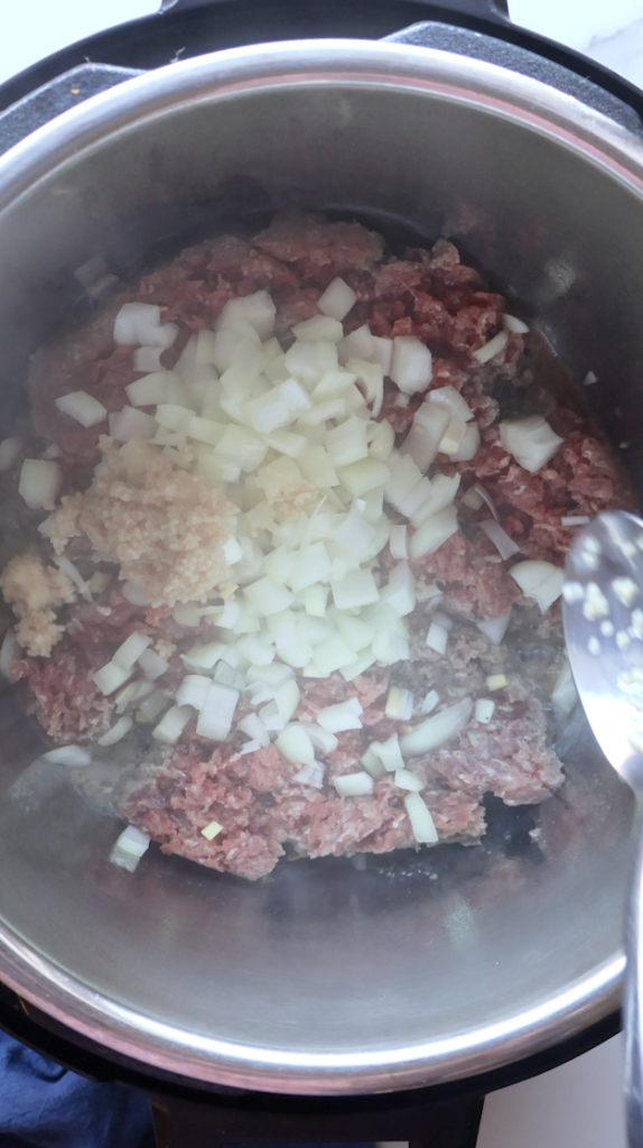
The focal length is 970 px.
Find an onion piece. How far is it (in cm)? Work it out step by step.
Pixel: (437, 729)
Edges: (402, 752), (473, 705)
Apparent size = √((473 − 402)² + (752 − 705)²) = 85 px
Real size ≈ 2.6 cm
Distance = focal length × real size / apparent size = 970 × 2.6 / 85 = 29.7 cm
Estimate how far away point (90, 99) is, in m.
0.212
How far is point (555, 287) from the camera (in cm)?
28.0
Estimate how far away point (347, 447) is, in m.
0.278
